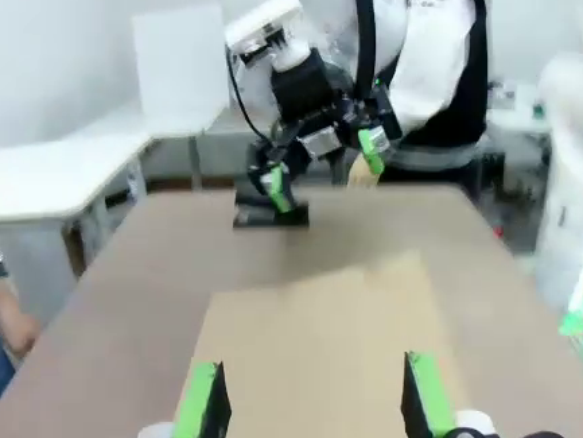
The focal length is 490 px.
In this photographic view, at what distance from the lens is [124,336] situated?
0.501m

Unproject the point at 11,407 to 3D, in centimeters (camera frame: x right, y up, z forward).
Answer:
(-27.1, -18.1, 39.4)

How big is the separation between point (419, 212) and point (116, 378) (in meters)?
0.525

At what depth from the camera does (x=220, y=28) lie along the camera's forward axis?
191.6 cm

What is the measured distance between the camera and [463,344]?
0.473 metres

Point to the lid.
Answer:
(318, 336)

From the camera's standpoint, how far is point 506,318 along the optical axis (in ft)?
1.657

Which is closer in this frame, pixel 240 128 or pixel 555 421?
pixel 555 421

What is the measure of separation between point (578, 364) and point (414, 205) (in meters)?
0.411

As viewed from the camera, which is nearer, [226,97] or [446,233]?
[446,233]

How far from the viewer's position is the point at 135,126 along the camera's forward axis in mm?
1891

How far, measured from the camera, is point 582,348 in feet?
2.060

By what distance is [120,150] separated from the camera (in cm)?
119.0

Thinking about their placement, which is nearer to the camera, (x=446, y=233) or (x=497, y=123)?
(x=446, y=233)

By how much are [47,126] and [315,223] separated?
1784 mm

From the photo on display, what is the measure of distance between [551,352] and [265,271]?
35.4 centimetres

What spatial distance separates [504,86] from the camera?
2319mm

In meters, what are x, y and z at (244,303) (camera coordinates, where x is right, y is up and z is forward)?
(-0.040, -0.072, 0.411)
